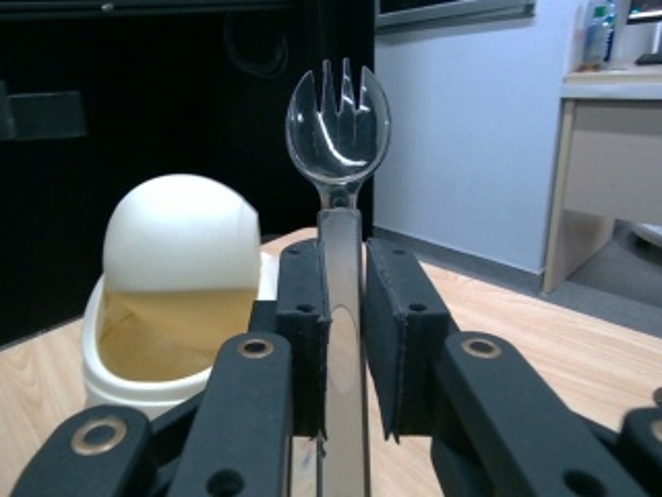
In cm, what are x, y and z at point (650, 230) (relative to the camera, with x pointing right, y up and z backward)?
(119.6, 6.6, -174.7)

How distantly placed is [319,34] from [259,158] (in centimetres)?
46.8

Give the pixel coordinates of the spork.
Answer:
[338,114]

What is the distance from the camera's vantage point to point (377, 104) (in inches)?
4.65

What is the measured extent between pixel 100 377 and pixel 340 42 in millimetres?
1618

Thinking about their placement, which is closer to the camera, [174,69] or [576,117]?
[174,69]

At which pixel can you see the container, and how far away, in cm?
[178, 311], 24.4 cm

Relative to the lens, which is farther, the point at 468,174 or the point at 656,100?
the point at 468,174

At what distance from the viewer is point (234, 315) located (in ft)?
0.795

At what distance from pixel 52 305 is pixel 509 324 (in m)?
1.178

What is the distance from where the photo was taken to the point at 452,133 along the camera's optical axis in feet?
5.412

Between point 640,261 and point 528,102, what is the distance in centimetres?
82.4

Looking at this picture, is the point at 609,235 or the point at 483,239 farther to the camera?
the point at 609,235

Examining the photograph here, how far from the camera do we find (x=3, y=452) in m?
0.374

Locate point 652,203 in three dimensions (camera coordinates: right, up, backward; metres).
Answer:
(0.904, 0.125, -1.312)

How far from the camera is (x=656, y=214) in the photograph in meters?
1.313

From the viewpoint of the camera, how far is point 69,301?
3.966 ft

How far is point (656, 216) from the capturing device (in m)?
1.315

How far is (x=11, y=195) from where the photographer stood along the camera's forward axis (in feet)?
3.440
